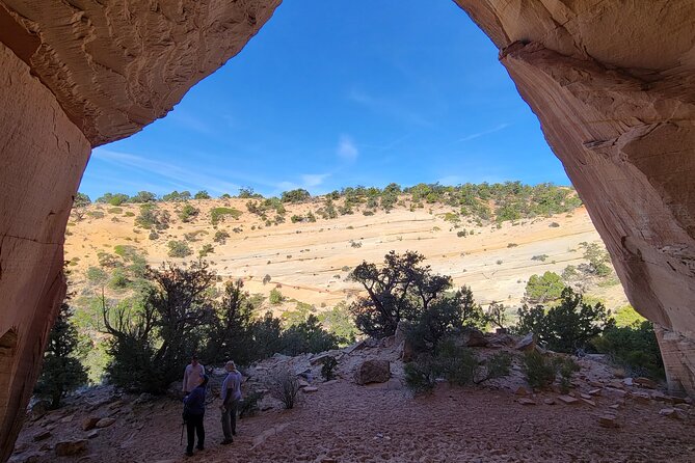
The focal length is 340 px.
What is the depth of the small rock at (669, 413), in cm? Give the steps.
Edge pixels: (659, 411), (680, 414)
Actual size ≈ 35.0 cm
Size in the image = √((680 - 659)² + (414 - 411)²) = 21 px
Distance from the camera = focal length · actual size / size in the image = 340 · 35.0 / 21 = 566.7 cm
